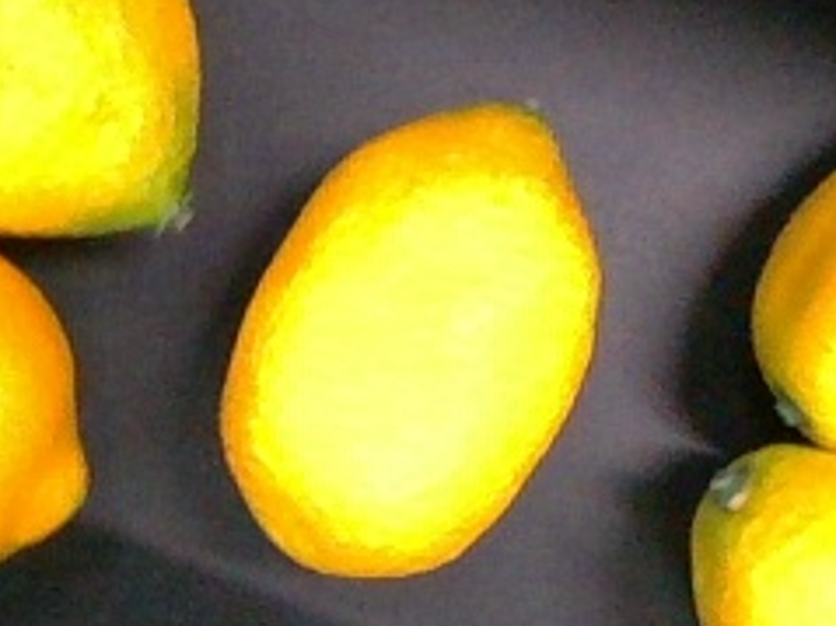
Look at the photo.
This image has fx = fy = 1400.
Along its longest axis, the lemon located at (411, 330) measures 8 centimetres.
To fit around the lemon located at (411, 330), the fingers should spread 5 centimetres.
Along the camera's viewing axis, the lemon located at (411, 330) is 21 centimetres out.
